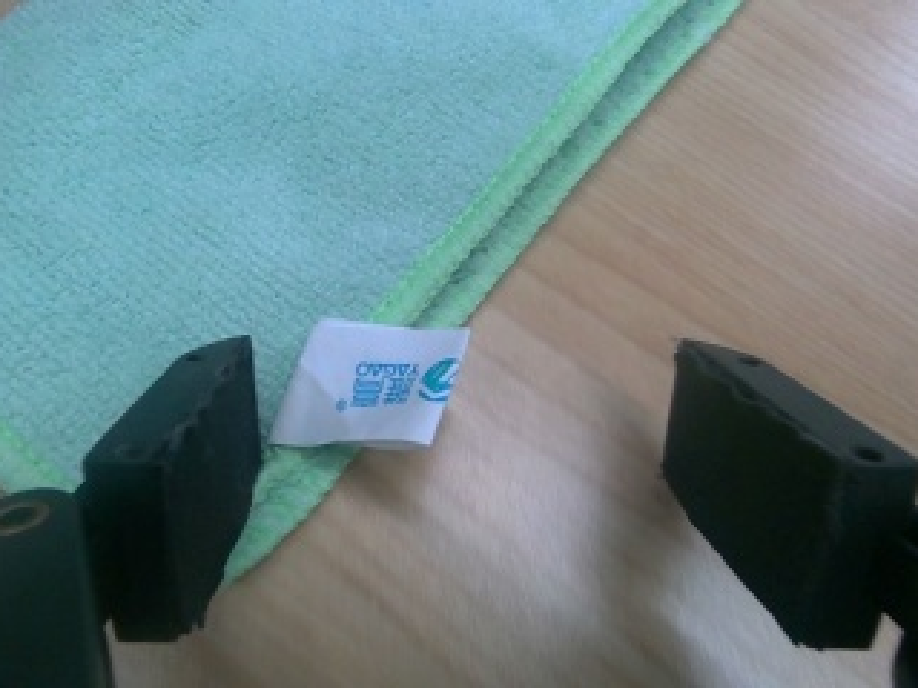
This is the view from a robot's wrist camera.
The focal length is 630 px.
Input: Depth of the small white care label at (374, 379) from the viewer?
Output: 9.0 centimetres
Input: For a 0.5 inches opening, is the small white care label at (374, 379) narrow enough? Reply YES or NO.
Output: NO
